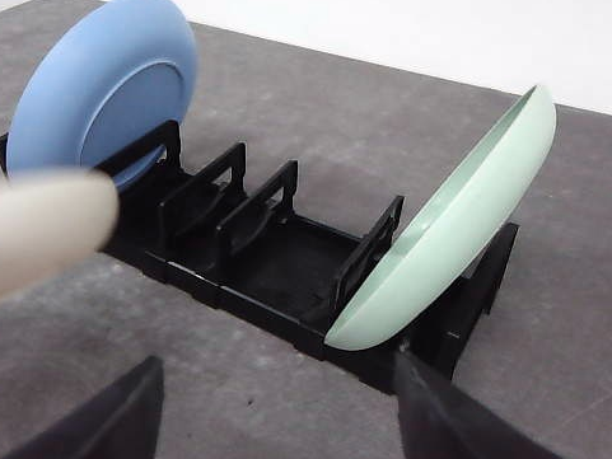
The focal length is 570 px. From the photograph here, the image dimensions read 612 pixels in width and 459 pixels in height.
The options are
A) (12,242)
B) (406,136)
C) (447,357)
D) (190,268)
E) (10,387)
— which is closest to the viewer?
(12,242)

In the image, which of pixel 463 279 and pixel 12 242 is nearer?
pixel 12 242

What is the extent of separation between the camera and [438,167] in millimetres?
591

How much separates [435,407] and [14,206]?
234 mm

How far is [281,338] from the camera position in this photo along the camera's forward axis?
16.28 inches

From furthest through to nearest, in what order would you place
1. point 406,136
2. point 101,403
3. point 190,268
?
point 406,136 → point 190,268 → point 101,403

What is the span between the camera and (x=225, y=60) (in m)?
0.78

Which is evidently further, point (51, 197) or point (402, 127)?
point (402, 127)

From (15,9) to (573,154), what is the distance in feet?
2.80

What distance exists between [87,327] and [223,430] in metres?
0.14

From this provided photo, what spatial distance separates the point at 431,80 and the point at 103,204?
1.762 ft

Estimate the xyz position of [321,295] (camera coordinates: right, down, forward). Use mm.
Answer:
(12, 51, 440)

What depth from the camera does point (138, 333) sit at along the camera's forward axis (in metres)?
0.41

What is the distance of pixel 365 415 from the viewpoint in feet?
1.21

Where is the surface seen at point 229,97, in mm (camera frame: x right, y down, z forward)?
(-93, -161, 700)

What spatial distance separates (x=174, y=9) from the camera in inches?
17.35

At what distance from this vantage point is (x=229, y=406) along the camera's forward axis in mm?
370

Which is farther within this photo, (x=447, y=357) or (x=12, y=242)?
(x=447, y=357)

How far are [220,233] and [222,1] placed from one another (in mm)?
572

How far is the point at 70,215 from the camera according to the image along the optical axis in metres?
0.29

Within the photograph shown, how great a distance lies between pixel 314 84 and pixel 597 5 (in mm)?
318

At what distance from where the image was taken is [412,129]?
64.9 centimetres

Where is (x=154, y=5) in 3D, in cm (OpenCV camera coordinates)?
(-11.0, -16.2, 41.5)
